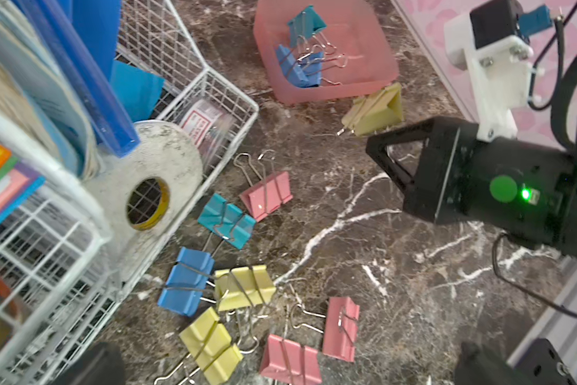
1. the 3d offset from hand to the pink clip at <292, 368> in hand frame
Answer in a sentence.
Relative to the jaws and in their own frame, the pink clip at <292, 368> is 0.3 centimeters to the right, 20.6 centimeters down and 13.8 centimeters forward.
2. What's the lateral misalignment of the tape roll at <144, 171> relative to the jaws? Answer in a sentence.
The left-right offset of the tape roll at <144, 171> with respect to the end effector is 11.0 centimeters to the left.
3. Going 30 centimeters along the direction the fingers point: short of the tape roll at <144, 171> still? Return a boolean.
false
